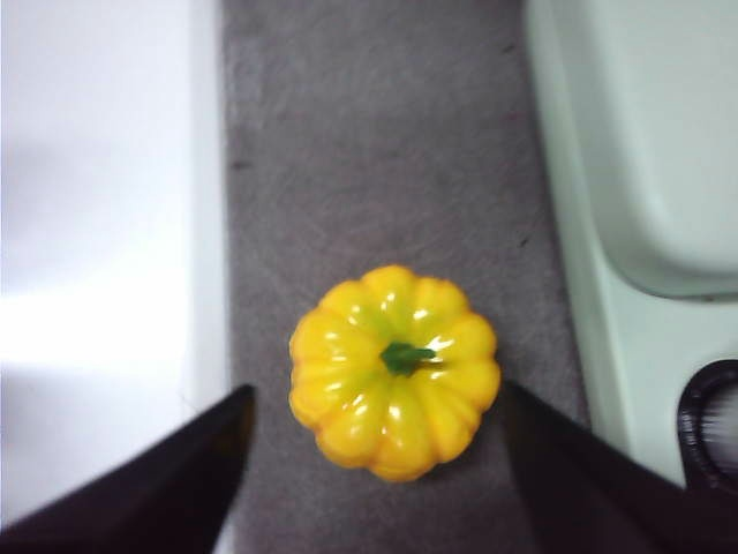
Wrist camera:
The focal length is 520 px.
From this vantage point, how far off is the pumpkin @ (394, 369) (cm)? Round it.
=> 18 cm.
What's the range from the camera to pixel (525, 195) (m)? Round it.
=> 0.26 m.
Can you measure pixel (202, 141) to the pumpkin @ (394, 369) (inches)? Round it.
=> 6 in.
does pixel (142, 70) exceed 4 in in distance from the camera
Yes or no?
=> Yes.
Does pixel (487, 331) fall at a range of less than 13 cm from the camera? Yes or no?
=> No.
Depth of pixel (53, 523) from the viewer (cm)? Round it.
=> 7 cm.
